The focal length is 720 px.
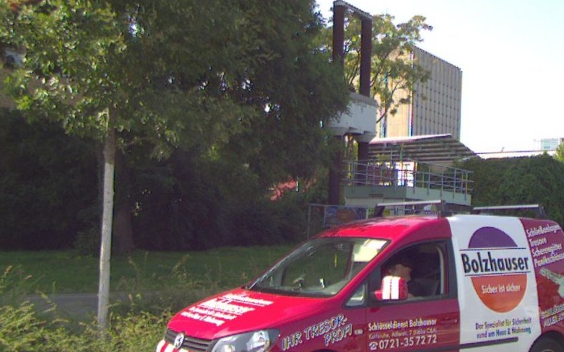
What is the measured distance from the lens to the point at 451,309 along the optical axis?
6.13 meters

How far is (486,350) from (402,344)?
1.00m

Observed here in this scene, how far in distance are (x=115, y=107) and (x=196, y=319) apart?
321 centimetres

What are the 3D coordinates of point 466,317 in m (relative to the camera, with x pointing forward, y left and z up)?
(6.22, -1.63, -1.20)

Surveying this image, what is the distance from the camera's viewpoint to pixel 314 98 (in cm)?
1753

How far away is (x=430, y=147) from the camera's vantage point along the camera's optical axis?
7522 cm

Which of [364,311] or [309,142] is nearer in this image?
[364,311]

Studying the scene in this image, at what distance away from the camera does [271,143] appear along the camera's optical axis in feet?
56.7

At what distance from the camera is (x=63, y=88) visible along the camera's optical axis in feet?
27.0

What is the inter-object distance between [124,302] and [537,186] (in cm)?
3862

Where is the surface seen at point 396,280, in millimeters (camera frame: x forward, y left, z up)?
(5766, -927, -819)

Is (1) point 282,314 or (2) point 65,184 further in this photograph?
(2) point 65,184

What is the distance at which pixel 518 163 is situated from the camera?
44.5 m

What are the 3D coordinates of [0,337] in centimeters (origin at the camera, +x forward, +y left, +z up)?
(676, 269, -149)

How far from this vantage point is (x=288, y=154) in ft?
65.5

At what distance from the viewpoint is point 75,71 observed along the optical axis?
7.68 m

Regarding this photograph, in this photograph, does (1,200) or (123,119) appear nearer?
(123,119)

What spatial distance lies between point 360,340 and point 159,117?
3378 millimetres

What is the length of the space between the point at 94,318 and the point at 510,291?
4.54 meters

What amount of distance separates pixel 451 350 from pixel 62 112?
507 cm

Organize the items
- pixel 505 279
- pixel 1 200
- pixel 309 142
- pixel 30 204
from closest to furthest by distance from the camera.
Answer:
pixel 505 279 → pixel 309 142 → pixel 1 200 → pixel 30 204

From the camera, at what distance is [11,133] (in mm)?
25150

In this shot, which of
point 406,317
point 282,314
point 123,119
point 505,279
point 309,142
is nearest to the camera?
point 282,314
